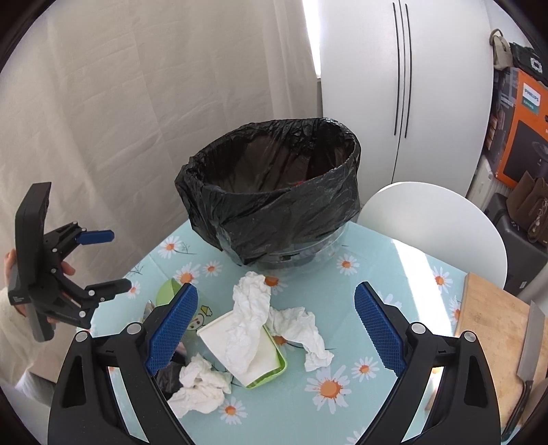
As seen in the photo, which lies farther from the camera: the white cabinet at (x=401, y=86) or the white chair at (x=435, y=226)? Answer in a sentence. Of the white cabinet at (x=401, y=86) and the white chair at (x=435, y=226), the more distant from the viewpoint is the white cabinet.
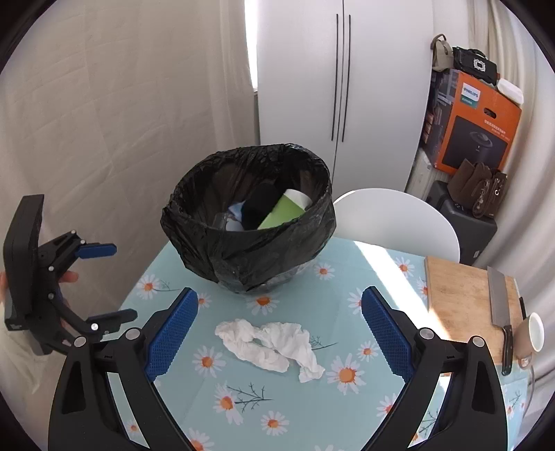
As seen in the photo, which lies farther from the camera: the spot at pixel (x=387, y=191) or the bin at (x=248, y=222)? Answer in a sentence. Of the spot at pixel (x=387, y=191) and the bin at (x=248, y=222), the more distant from the viewpoint is the spot at pixel (x=387, y=191).
